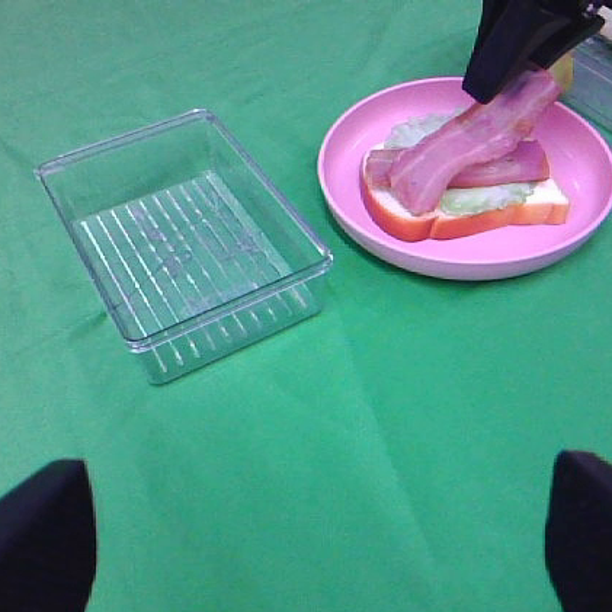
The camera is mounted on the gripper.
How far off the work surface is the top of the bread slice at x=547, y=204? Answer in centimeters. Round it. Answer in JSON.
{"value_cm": 2}
